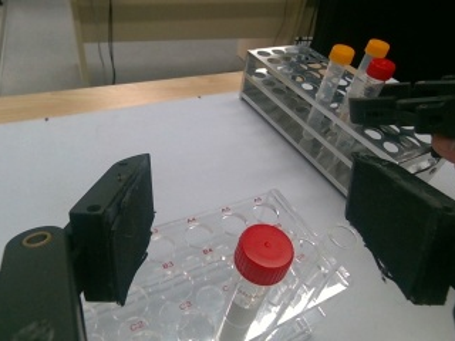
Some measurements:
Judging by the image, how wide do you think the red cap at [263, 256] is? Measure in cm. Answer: Around 1.9cm, I'd say.
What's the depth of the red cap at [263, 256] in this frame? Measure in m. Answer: The depth is 0.109m.
